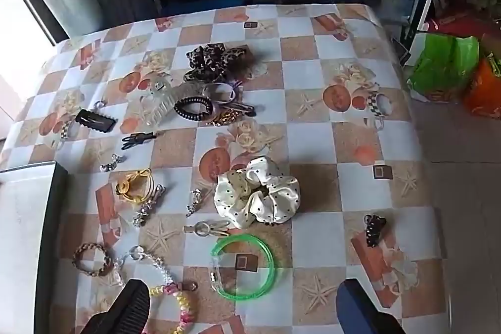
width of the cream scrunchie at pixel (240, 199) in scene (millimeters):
96
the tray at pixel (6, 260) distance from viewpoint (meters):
0.371
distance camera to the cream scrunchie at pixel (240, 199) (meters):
0.349
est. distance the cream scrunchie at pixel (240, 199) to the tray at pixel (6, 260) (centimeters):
38.2
